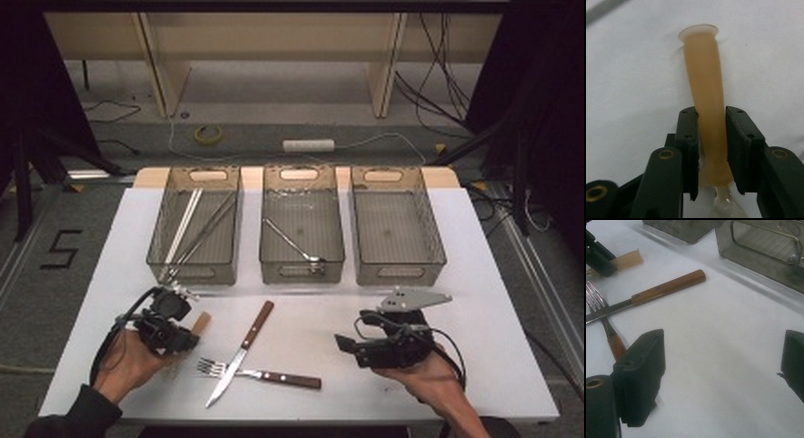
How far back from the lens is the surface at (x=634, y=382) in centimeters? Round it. About 7 cm.
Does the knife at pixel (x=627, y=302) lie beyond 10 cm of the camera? Yes.
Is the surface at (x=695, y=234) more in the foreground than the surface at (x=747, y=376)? No.
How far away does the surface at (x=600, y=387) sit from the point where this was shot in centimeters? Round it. About 6 cm.
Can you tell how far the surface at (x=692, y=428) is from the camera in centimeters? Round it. About 16 cm.
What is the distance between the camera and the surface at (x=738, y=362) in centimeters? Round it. About 18 cm.
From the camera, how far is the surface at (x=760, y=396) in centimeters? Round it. About 16 cm.
